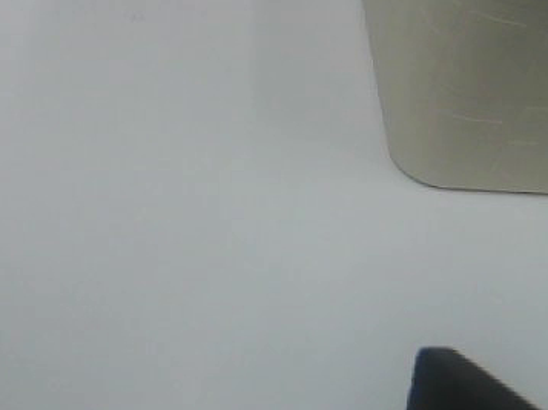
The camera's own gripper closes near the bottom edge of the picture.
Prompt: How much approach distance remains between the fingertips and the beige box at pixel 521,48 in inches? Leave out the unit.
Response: 10.8

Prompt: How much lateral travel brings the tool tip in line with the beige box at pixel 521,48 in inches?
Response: right 6.7

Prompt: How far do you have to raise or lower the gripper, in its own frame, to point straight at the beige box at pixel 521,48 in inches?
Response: up 0.4

